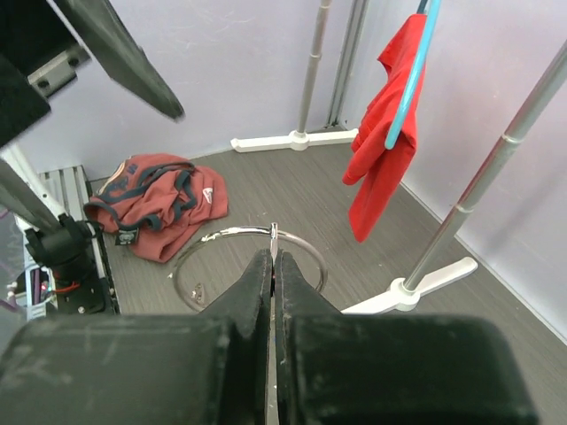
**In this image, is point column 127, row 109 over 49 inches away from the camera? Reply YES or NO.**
NO

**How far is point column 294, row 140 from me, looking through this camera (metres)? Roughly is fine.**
That's 0.94 metres.

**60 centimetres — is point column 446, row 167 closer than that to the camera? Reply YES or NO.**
NO

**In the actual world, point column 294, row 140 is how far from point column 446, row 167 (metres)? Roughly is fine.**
Somewhere around 0.38 metres.

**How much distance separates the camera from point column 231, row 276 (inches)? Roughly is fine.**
26 inches or so.

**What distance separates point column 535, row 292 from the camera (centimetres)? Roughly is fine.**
68 centimetres from the camera.

